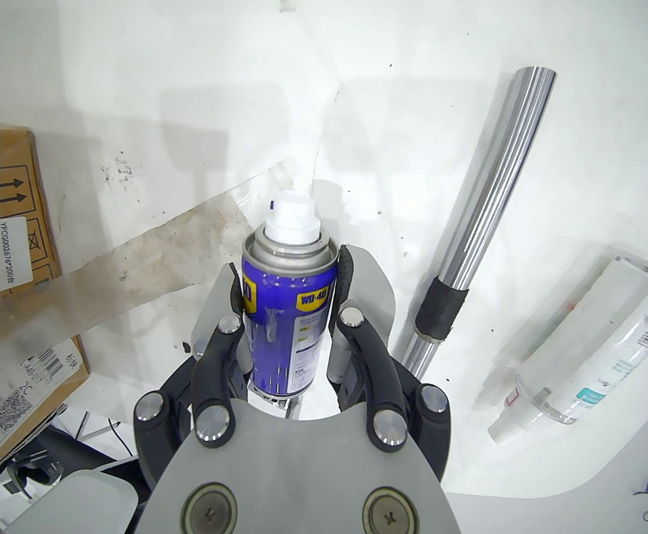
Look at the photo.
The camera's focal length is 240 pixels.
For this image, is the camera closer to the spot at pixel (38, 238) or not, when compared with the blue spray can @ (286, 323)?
No.
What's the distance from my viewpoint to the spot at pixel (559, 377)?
It's about 12.0 centimeters away.
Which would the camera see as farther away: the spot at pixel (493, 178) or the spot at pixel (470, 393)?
The spot at pixel (470, 393) is the more distant one.
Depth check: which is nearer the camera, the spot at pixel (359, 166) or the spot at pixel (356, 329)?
The spot at pixel (356, 329) is closer to the camera.
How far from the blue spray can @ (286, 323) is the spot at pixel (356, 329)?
My estimate is 2.9 centimeters.
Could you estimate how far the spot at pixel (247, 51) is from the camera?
11.6 centimeters or so.
